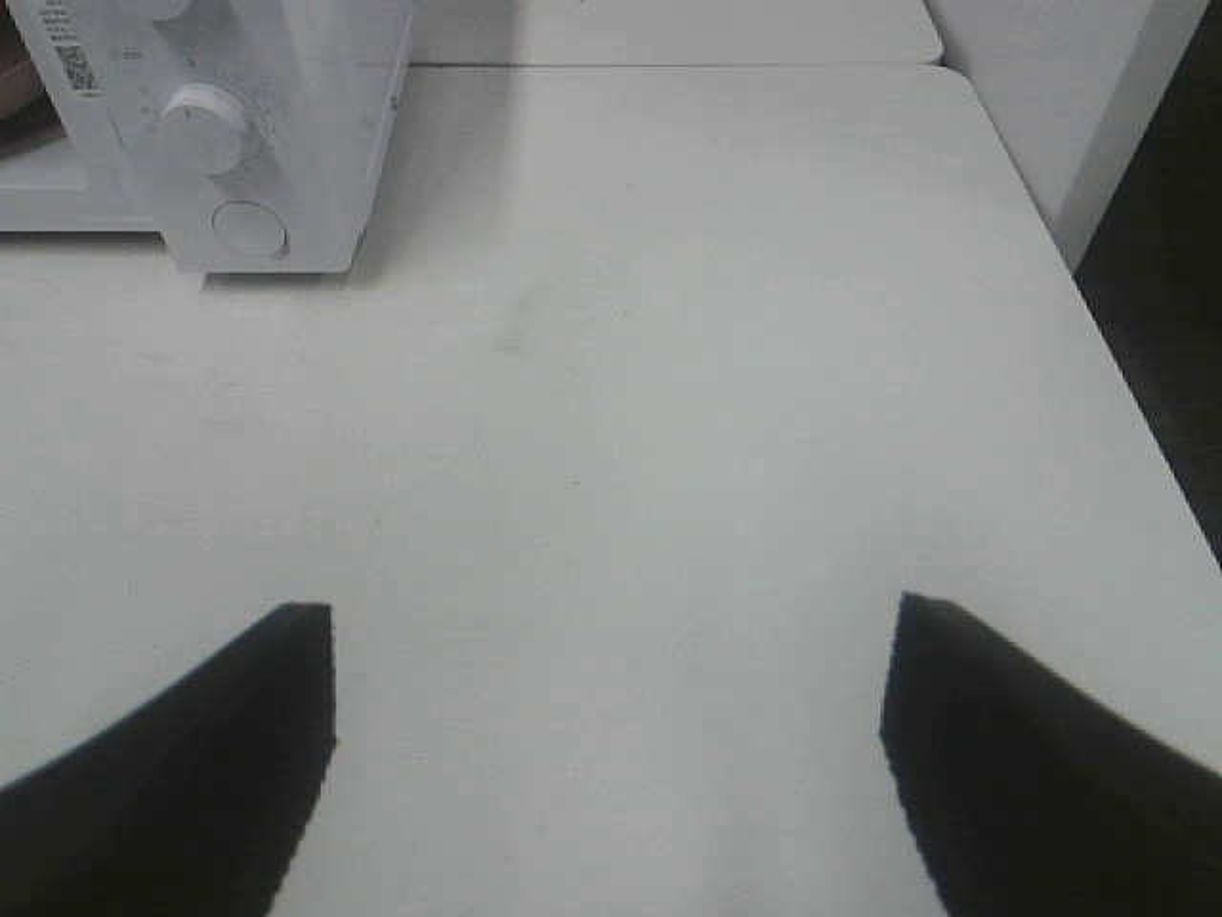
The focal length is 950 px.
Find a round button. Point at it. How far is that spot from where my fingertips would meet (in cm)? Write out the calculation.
Where the fingertips would meet: pixel (612, 669), depth ≈ 12.0 cm
Round button: pixel (249, 228), depth ≈ 48.9 cm
Forward = object depth - fingertip depth = 48.9 - 12.0 = 36.9 cm
Right of the fingertips ≈ -18.4 cm
Down from the fingertips ≈ -13.0 cm
Total distance = √(forward² + right² + down²) = √(36.9² + (-18.4)² + (-13.0)²) = 43.2 cm
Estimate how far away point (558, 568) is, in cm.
41.4
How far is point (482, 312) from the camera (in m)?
0.519
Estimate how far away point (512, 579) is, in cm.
41.1
